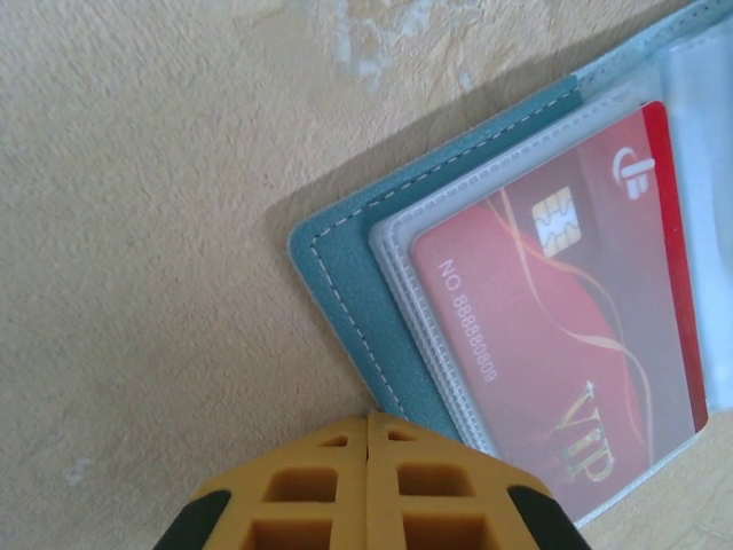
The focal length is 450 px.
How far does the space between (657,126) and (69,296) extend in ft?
0.340

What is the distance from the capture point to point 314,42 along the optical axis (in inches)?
2.73

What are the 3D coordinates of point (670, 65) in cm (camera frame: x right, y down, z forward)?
(5.8, -3.8, 8.3)

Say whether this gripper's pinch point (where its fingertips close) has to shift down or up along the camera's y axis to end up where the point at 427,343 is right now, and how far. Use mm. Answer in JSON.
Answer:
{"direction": "up", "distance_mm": 22}

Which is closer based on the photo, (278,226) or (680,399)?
(278,226)

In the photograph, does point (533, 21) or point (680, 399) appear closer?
point (533, 21)

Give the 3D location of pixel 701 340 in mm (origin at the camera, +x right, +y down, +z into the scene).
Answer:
(82, 17, 107)

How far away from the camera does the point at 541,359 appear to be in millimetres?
87

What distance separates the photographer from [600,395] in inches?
3.75

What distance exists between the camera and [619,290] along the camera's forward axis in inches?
3.46

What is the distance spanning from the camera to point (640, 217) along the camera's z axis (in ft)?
0.275

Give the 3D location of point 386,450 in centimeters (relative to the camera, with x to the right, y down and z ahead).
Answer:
(0.4, 3.0, 7.5)

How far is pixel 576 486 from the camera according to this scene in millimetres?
102

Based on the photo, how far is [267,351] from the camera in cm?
8.2

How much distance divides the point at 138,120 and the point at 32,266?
27 mm

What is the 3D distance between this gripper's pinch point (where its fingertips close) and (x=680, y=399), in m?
0.076

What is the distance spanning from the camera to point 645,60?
0.269ft

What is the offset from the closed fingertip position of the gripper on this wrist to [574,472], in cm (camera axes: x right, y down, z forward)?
(4.7, 1.1, 0.6)

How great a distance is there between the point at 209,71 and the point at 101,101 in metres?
0.016

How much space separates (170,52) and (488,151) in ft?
0.171

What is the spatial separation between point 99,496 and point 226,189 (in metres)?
0.060

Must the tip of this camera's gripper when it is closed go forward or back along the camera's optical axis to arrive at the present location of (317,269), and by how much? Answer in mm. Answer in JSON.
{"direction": "back", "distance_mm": 18}

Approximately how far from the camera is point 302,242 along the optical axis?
0.074 metres

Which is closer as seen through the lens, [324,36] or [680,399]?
[324,36]
